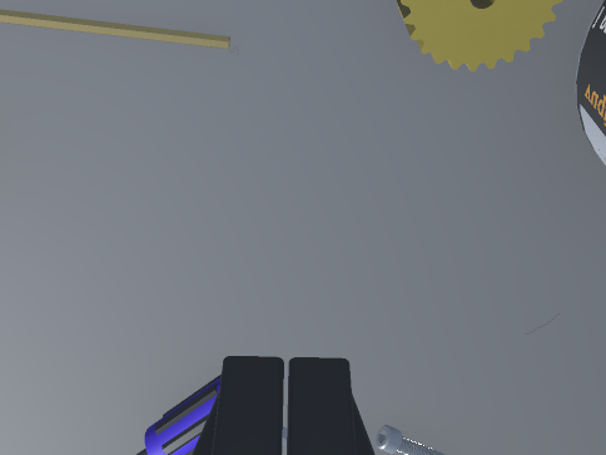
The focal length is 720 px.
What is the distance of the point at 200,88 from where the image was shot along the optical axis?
0.192m

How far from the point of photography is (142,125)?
198mm

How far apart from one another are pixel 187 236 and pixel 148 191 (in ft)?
0.064

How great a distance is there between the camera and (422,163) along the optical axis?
20.9cm

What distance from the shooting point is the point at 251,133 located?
0.200m

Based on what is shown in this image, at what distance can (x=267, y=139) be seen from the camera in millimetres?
202

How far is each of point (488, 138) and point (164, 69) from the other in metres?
0.092

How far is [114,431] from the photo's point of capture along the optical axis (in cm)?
27.5

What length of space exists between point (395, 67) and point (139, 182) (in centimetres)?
8.0

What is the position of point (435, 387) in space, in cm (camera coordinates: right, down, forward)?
(4.9, 5.9, 26.7)

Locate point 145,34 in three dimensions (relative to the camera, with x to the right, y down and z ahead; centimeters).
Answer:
(-3.9, -4.8, 17.9)

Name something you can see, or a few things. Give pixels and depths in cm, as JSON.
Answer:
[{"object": "screwdriver", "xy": [159, 445], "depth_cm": 25.7}, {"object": "gear", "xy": [490, 6], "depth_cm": 16.9}, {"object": "bolt", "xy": [408, 448], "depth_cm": 27.6}]

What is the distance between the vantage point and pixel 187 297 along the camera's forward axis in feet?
0.774

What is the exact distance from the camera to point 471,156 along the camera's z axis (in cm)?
20.8
